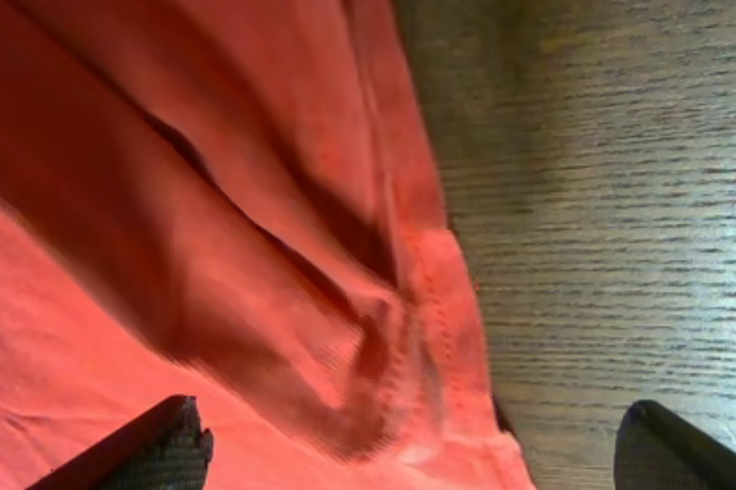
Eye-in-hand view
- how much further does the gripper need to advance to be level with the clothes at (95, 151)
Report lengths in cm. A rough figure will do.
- 5 cm
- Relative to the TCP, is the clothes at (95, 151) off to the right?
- No
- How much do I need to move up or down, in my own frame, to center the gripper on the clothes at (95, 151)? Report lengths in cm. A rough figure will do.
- 3 cm up
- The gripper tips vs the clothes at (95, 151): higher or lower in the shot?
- Lower
